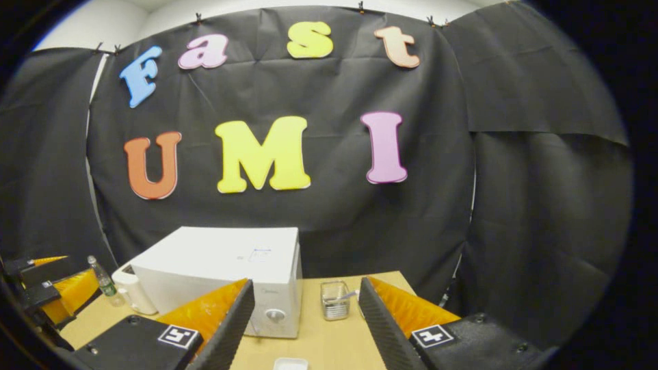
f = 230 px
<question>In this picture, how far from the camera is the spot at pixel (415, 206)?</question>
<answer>861 mm</answer>
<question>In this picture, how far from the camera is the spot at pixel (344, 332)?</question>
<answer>463 mm</answer>
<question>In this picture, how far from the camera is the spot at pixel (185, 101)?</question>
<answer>712 mm</answer>
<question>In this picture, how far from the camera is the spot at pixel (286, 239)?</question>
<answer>584 mm</answer>
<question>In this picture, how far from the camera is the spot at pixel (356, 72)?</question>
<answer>784 mm</answer>
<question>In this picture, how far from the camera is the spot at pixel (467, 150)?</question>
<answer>843 mm</answer>
